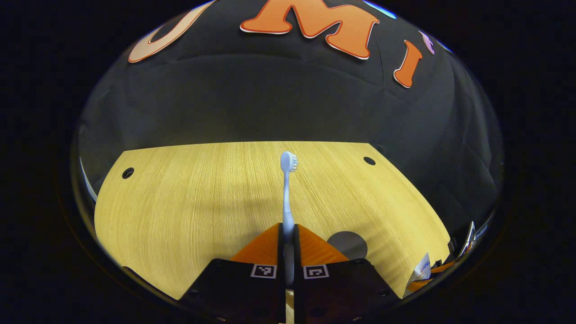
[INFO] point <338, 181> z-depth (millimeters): 368
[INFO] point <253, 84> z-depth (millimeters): 301
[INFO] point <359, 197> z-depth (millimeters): 334
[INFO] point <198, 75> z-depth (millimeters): 233
